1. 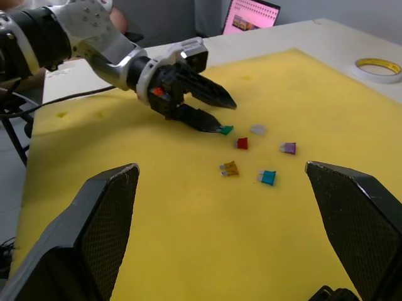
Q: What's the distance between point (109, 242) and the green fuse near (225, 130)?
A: About 27 centimetres.
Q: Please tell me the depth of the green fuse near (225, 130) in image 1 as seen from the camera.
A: About 33 centimetres.
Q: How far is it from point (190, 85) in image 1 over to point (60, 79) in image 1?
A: About 31 centimetres.
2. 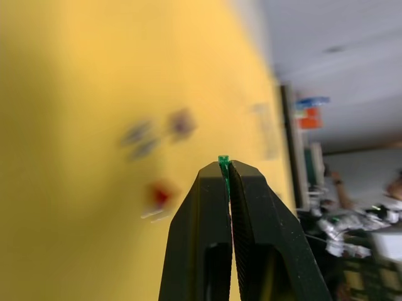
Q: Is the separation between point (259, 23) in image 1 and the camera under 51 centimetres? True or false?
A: False.
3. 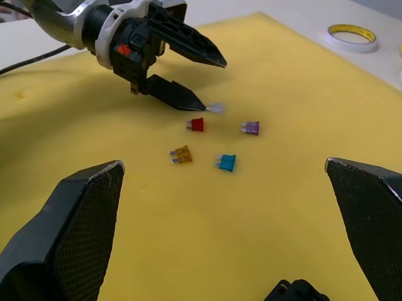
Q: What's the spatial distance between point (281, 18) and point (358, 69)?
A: About 23 centimetres.
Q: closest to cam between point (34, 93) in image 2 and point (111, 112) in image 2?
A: Point (34, 93) in image 2.
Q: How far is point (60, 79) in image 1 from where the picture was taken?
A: About 47 centimetres.
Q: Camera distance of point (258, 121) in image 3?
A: About 33 centimetres.
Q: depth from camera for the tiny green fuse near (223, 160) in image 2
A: About 11 centimetres.
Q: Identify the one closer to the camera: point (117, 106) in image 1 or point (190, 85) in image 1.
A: Point (190, 85) in image 1.
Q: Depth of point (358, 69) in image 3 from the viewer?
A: About 43 centimetres.
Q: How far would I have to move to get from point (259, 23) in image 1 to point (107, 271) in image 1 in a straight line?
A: About 113 centimetres.
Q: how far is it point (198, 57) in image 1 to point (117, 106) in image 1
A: About 15 centimetres.
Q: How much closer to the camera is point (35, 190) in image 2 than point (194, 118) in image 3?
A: 24 centimetres.
